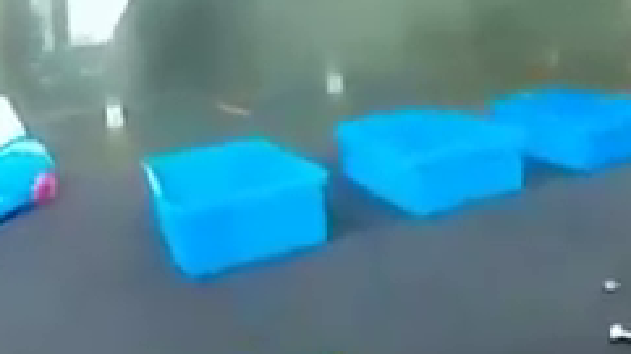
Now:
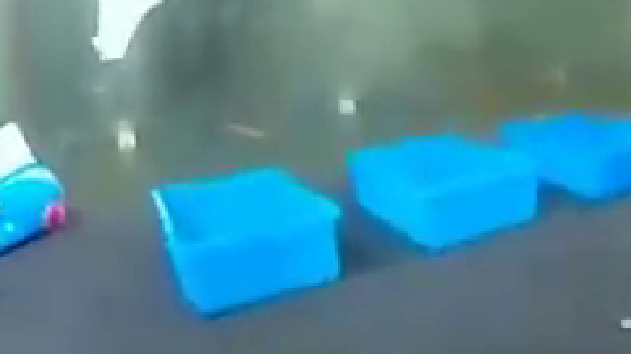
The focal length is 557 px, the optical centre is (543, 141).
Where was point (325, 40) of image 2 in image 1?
[315, 18]
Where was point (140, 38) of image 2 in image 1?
[128, 18]
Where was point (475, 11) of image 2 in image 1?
out of view
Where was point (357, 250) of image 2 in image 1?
[344, 215]
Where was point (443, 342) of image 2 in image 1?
[429, 304]
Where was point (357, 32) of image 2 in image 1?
[347, 11]
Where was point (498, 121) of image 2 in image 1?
[486, 102]
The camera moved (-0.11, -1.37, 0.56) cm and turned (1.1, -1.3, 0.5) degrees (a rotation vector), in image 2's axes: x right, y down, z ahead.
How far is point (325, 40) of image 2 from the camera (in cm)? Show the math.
Match in image 1: (315, 18)
Lens distortion: too large to triangulate
Depth by eye ≈ 65.5 cm
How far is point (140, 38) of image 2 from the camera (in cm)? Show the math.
Match in image 1: (128, 18)
Lens distortion: too large to triangulate
Depth by eye ≈ 49.8 cm
